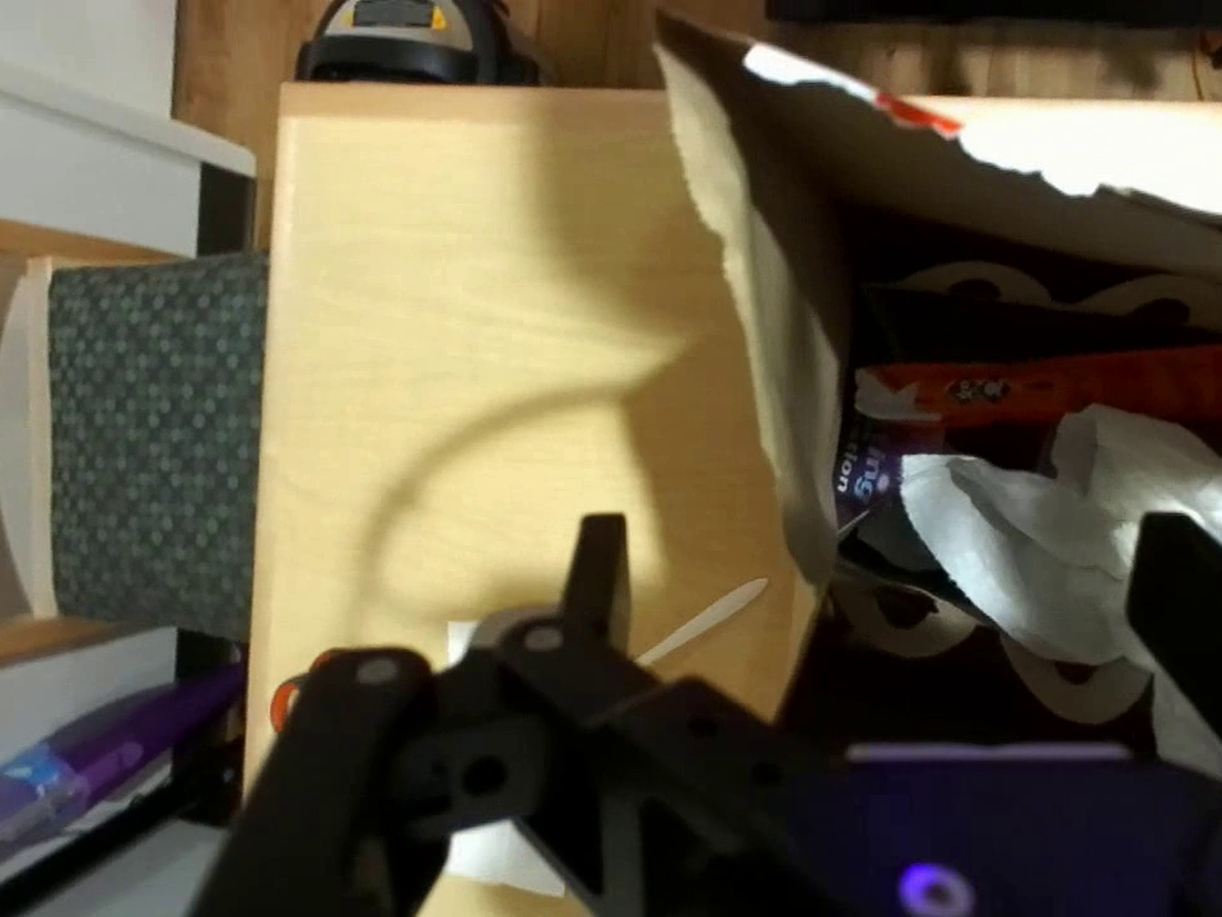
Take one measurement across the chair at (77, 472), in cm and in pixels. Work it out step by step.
Real span ~ 47.0 cm
Edge pixels: (77, 236), (77, 643)
Span in pixels = 643 - 236 = 407 px
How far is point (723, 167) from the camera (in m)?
0.165
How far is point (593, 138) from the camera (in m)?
0.550
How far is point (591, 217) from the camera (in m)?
0.552
